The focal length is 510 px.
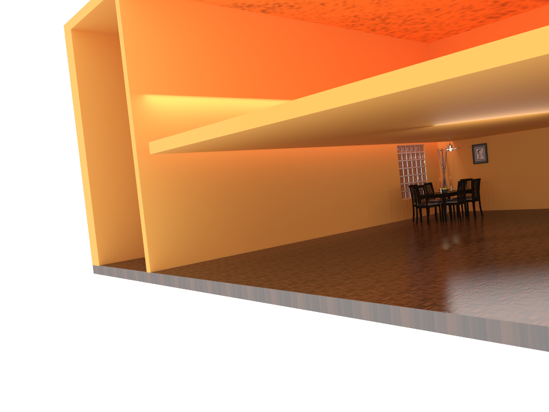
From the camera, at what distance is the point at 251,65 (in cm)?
898

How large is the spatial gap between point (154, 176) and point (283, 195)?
258cm

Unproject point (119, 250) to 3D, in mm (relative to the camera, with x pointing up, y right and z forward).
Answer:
(-824, -2855, 9401)

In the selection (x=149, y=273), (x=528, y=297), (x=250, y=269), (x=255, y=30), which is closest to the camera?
(x=528, y=297)

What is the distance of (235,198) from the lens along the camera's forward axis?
865 centimetres

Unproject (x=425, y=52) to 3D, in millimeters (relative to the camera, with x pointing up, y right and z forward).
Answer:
(3759, 3697, 12445)

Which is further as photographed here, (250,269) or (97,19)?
(97,19)

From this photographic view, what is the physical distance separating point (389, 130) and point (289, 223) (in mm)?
2873

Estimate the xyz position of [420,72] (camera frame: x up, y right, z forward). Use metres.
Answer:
(1.00, 1.09, 3.78)

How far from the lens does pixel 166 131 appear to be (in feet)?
25.8

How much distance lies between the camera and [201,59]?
8.32 meters

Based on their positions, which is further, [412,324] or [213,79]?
[213,79]

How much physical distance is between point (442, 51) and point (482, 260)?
315 inches

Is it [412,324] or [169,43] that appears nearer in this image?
[412,324]

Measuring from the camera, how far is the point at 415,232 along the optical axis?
9074 millimetres

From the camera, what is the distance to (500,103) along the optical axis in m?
5.46

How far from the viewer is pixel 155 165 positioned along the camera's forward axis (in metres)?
7.72

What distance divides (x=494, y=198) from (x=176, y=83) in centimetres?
776

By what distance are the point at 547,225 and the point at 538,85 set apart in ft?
14.6

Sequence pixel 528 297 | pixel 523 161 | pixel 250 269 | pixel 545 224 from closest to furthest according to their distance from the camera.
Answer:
pixel 528 297
pixel 250 269
pixel 545 224
pixel 523 161

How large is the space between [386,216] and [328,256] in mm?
4315

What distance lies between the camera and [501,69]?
11.3ft

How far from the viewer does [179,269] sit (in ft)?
24.8
